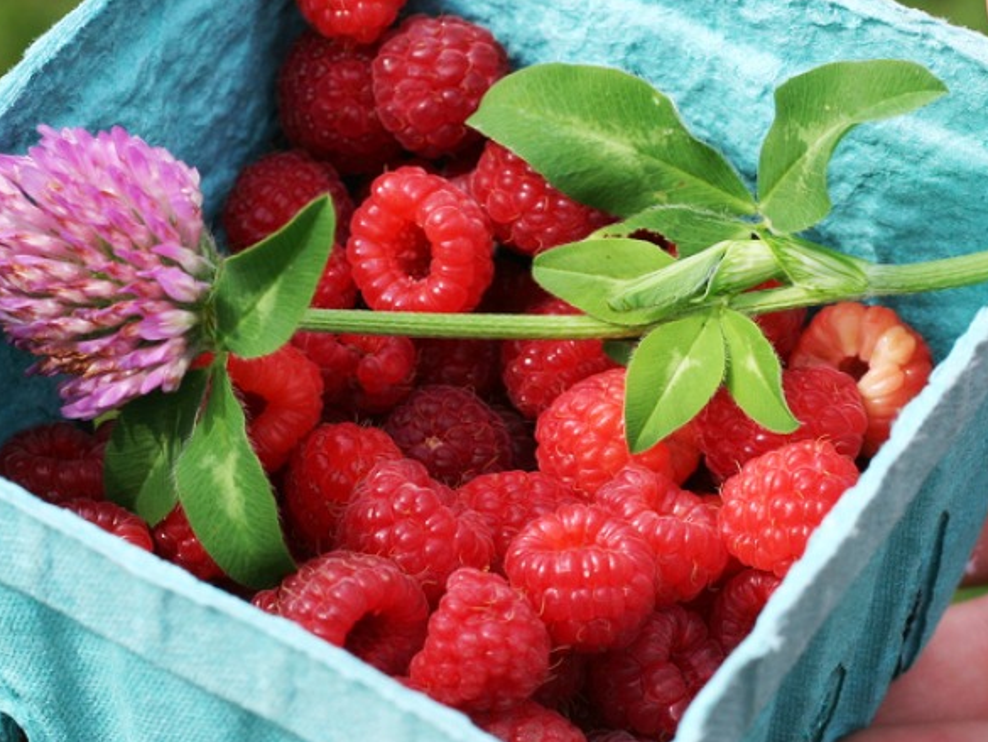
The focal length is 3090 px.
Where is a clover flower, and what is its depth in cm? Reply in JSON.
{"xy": [90, 261], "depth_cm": 32.6}
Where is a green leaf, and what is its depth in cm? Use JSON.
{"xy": [607, 139], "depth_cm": 34.5}
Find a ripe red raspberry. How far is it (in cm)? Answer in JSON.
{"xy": [808, 406], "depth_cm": 34.3}
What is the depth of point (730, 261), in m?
0.337
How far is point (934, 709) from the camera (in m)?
0.434
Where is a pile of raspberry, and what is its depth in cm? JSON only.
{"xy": [478, 430], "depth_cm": 35.8}
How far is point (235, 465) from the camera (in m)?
0.325
